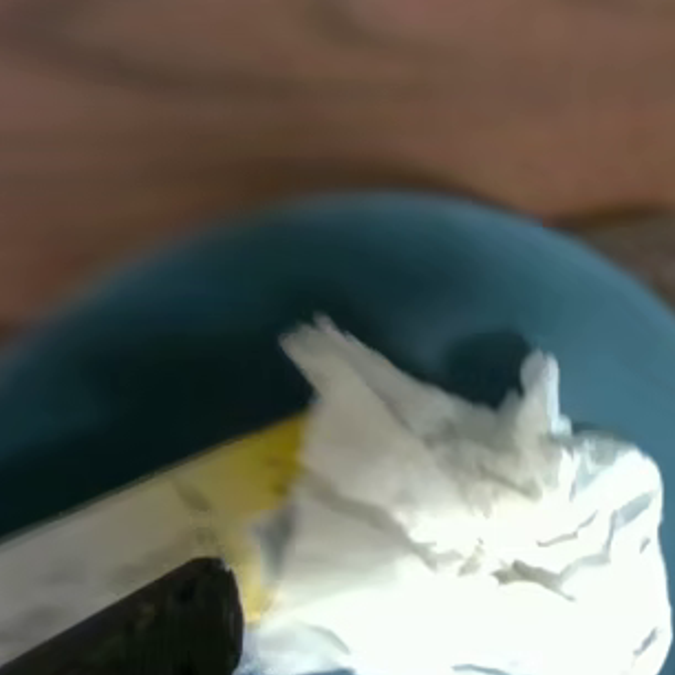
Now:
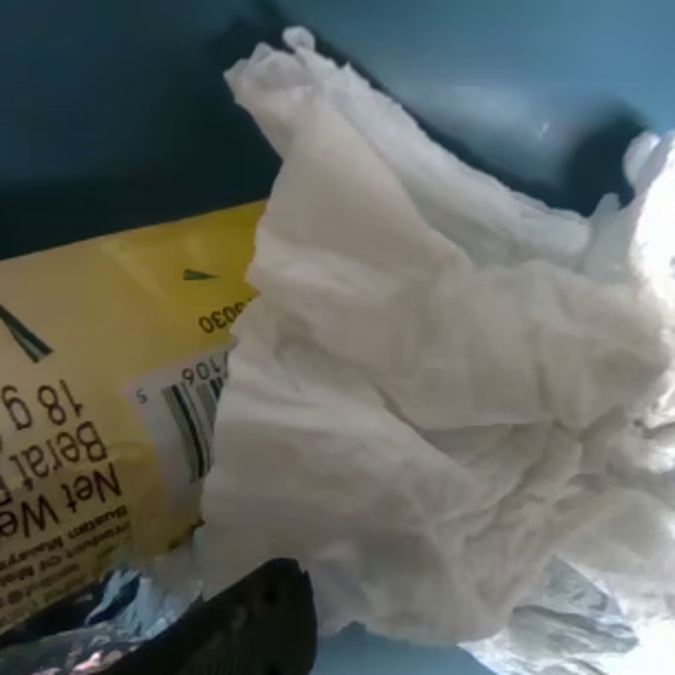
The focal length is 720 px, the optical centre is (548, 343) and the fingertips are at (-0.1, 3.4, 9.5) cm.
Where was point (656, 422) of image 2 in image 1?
[546, 537]
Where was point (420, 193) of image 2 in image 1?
[394, 403]
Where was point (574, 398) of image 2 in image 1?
[489, 521]
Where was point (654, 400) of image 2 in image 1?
[542, 522]
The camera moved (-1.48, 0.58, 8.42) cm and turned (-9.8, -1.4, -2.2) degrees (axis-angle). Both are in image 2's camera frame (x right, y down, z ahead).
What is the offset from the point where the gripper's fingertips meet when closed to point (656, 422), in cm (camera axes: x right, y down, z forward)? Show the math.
Match in image 1: (546, 537)
Lens distortion: small
Without the rotation = (546, 537) rotated by (9.8, 1.4, 2.2) degrees = (559, 410)
Parallax in x = 559 - 656 = -97 px
Pixels from centre = 559 - 548 = 11 px
Depth = (focal length * move right - pixels from centre * move ahead) / parallax = (720 * (-1.48) - 11 * 8.42) / (-97) = (-1065.6 - 92.62) / (-97) = -1158.22 / (-97) = 11.9 cm
Right of the camera = (x - centre x) * depth / focal length = (656 - 548) * 11.9 / 720 = 1.8 cm
Down from the camera = (y - centre y) * depth / focal length = (422 - 343) * 11.9 / 720 = 1.3 cm
Offset = (right, down, depth) - fingertips = (1.8, 1.3, 11.9) - (-0.1, 3.4, 9.5) = (1.9, -2.1, 2.4) cm
If I closed now, would that point be between the fingertips? no
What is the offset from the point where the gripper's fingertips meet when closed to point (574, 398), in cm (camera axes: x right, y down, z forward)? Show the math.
Match in image 1: (489, 521)
Lens distortion: small
Without the rotation = (489, 521) rotated by (9.8, 1.4, 2.2) degrees = (504, 392)
Parallax in x = 504 - 574 = -70 px
Pixels from centre = 504 - 548 = -44 px
Depth = (focal length * move right - pixels from centre * move ahead) / parallax = (720 * (-1.48) - (-44) * 8.42) / (-70) = (-1065.6 - (-370.48)) / (-70) = -695.12 / (-70) = 9.9 cm
Right of the camera = (x - centre x) * depth / focal length = (574 - 548) * 9.9 / 720 = 0.4 cm
Down from the camera = (y - centre y) * depth / focal length = (398 - 343) * 9.9 / 720 = 0.8 cm
Offset = (right, down, depth) - fingertips = (0.4, 0.8, 9.9) - (-0.1, 3.4, 9.5) = (0.5, -2.6, 0.4) cm
If I closed now, would that point be between the fingertips? no
